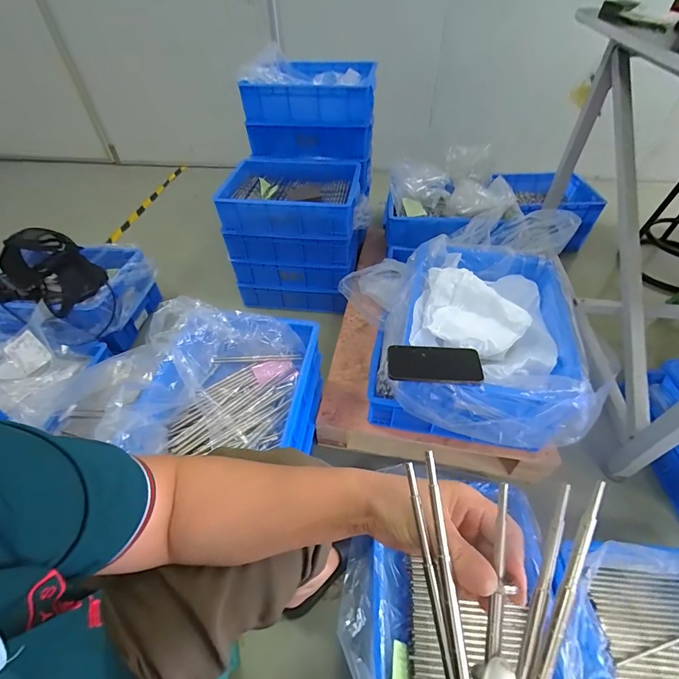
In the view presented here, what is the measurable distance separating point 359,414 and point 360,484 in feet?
1.865

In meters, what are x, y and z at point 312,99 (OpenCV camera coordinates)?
(-0.082, -0.717, 1.061)

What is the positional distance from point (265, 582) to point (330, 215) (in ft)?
2.844

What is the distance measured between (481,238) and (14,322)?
4.779ft

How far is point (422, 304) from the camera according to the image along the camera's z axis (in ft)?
2.359

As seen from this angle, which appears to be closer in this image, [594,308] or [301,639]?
[301,639]

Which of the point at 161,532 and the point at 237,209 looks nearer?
the point at 161,532

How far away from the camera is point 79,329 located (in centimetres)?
106.4

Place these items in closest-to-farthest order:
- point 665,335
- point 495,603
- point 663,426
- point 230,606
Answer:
point 495,603 → point 230,606 → point 663,426 → point 665,335

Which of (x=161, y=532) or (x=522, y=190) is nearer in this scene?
(x=161, y=532)

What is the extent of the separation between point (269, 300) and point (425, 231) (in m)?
0.584

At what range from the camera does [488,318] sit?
724mm

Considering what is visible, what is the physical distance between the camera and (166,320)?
0.827m

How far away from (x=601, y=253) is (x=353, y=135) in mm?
1173

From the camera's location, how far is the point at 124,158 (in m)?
2.197

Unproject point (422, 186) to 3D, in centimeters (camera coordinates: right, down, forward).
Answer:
(25.1, -46.3, 107.5)

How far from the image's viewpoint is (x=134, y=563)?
0.312 metres

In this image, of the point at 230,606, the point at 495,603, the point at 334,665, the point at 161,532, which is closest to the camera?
the point at 495,603

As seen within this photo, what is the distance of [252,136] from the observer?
1.134 metres

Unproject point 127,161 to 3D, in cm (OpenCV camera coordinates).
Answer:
(-134.2, -112.6, 225.2)

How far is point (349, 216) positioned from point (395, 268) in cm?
20.5

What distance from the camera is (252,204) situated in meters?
1.015

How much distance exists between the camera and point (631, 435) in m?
0.801
